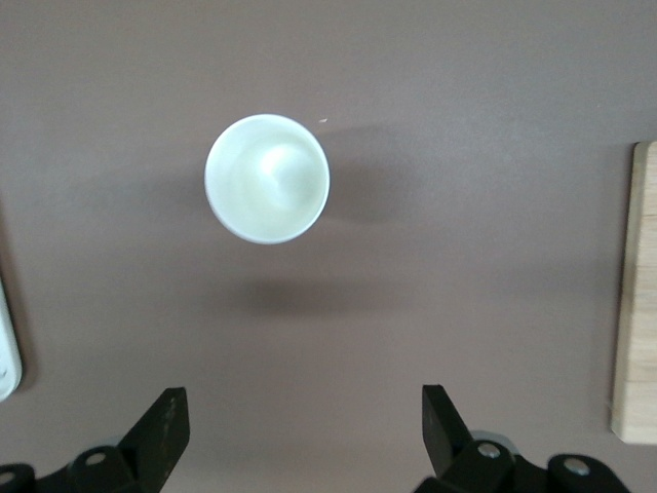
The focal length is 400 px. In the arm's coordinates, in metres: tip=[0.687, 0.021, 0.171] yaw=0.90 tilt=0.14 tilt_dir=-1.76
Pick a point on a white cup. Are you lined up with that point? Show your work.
White cup: at (268, 179)
Where the gripper would land: (340, 282)
Offset right in the picture ≈ -0.058 m
Offset up in the picture ≈ 0.086 m
Picture right, in the arm's axes = (cos(yaw), sin(yaw)) = (cos(0.90), sin(0.90)) = (0.622, 0.783)
Picture up, in the arm's axes = (-sin(yaw), cos(yaw)) = (-0.783, 0.622)
Move = offset right × picture right + offset up × picture up = -0.058 × (0.622, 0.783) + 0.086 × (-0.783, 0.622) = (-0.103, 0.008) m
New position = tip + move = (0.687, 0.021) + (-0.103, 0.008) = (0.584, 0.029) m
Distance to move = √((-0.103)² + 0.008²) = 0.103 m
Lined up (within 0.02 m)? 0.103 ≥ 0.02, so no
